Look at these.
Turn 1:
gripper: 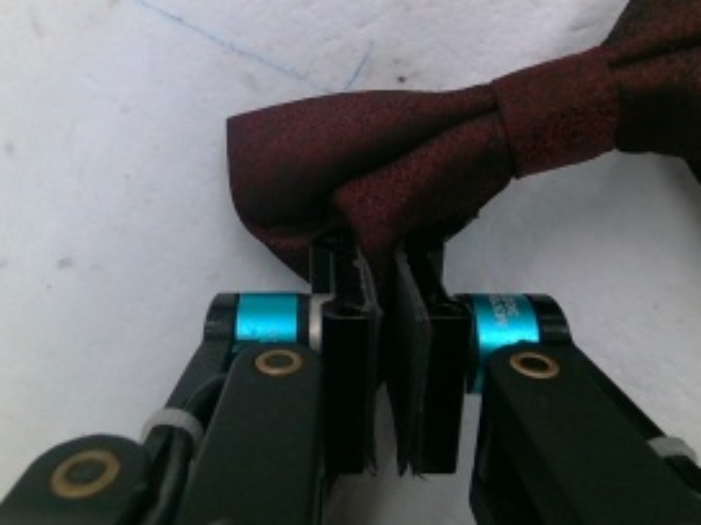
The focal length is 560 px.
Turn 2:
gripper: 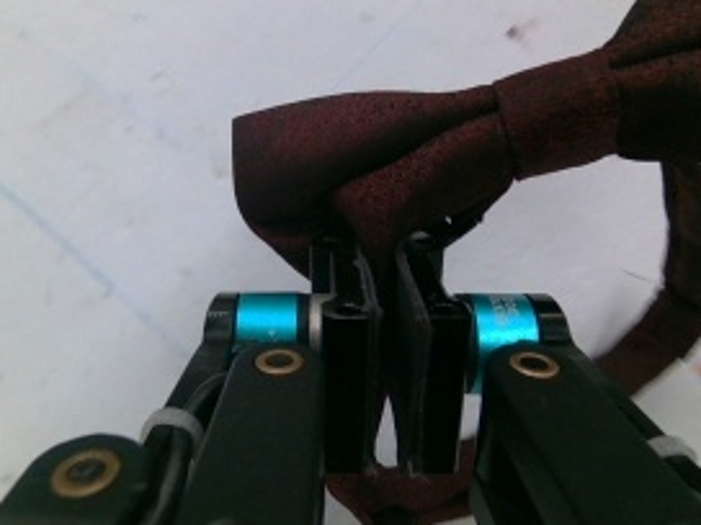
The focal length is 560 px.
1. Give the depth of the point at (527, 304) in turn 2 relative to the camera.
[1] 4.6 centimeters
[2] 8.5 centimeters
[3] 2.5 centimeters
[2]
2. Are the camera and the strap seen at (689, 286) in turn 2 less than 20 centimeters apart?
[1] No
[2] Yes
[2]
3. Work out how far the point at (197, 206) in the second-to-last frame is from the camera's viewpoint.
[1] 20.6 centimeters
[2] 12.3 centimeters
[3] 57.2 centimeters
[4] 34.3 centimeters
[2]
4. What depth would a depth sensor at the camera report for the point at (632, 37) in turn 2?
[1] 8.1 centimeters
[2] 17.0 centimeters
[1]
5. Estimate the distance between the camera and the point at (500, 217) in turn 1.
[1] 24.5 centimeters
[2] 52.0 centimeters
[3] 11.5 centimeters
[3]
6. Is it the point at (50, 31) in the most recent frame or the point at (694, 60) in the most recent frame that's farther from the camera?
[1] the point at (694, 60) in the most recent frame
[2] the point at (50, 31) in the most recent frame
[2]
